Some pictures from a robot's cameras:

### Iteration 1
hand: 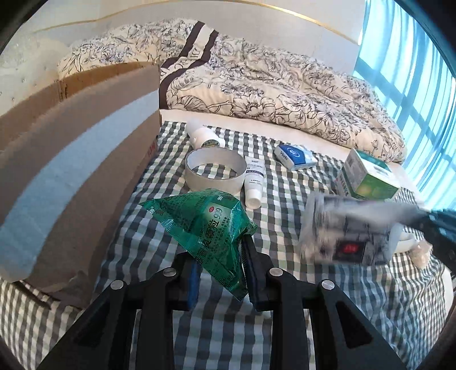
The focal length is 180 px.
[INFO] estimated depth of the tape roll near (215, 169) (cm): 26.0
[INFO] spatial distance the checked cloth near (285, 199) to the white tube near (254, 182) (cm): 5.2
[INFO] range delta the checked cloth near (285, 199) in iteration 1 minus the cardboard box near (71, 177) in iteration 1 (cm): 15.6

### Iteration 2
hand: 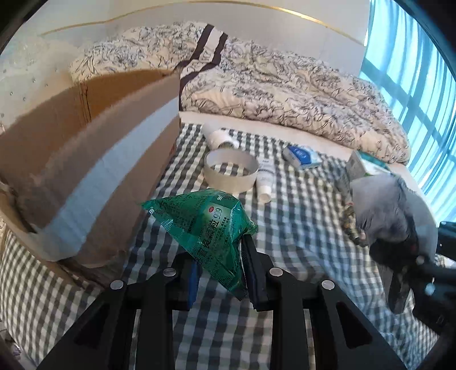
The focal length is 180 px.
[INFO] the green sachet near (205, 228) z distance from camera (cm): 9.3

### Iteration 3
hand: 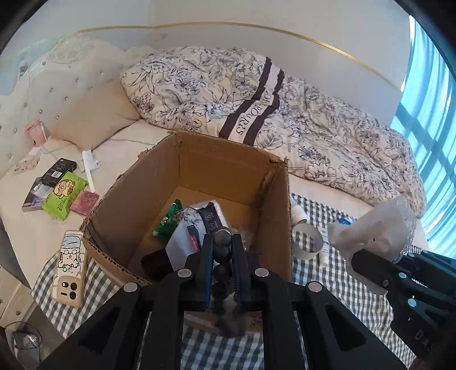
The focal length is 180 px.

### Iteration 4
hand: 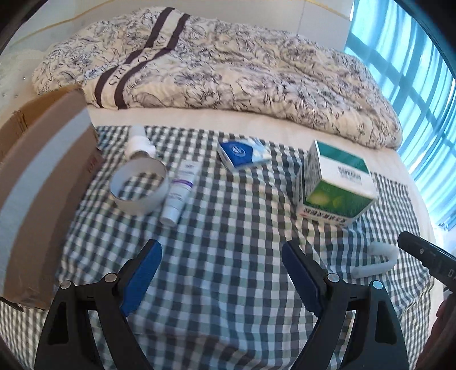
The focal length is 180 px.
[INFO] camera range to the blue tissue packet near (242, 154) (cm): 25.6
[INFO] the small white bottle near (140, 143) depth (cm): 23.2
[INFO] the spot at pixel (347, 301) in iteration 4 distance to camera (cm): 4.9
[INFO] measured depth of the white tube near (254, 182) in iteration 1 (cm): 22.9
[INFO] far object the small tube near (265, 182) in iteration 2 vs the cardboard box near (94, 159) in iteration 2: small tube
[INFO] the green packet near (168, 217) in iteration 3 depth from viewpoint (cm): 31.9
